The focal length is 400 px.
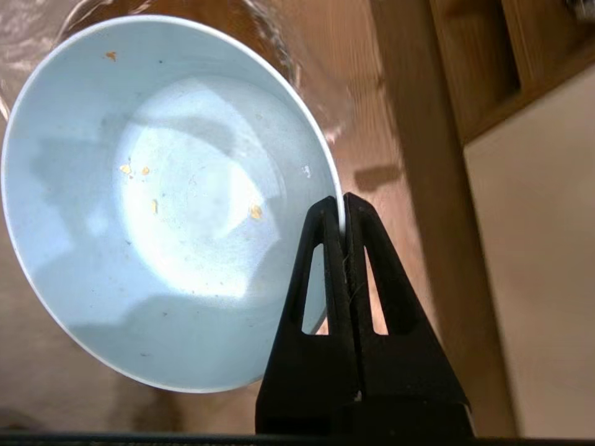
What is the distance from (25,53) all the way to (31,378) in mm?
497

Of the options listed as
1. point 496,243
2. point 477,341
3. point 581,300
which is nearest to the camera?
point 581,300

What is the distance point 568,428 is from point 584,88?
1.148 feet

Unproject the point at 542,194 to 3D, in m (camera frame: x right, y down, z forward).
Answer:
(0.251, -0.030, 0.400)

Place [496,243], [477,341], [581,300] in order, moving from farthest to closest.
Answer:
[477,341], [496,243], [581,300]

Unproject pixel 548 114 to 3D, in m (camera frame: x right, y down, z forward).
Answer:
(0.242, -0.105, 0.376)

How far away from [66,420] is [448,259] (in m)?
0.62

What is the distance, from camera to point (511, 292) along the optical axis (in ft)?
1.57

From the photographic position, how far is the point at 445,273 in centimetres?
65.2

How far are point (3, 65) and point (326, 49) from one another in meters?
0.52

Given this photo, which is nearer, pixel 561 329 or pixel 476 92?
pixel 561 329

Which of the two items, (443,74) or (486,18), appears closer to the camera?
(486,18)

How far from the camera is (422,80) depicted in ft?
2.29

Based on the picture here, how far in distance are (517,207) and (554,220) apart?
5.6 cm

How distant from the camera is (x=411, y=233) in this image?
2.153 ft

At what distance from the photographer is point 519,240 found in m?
0.45

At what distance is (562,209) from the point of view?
37.7 cm

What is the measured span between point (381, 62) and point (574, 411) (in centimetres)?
58.5

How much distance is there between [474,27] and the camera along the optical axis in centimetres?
56.0

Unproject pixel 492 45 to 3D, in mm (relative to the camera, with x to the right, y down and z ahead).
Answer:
(280, -255, 561)

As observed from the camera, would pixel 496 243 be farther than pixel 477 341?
No

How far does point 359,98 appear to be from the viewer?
0.69m

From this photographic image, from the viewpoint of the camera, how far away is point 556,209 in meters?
0.38
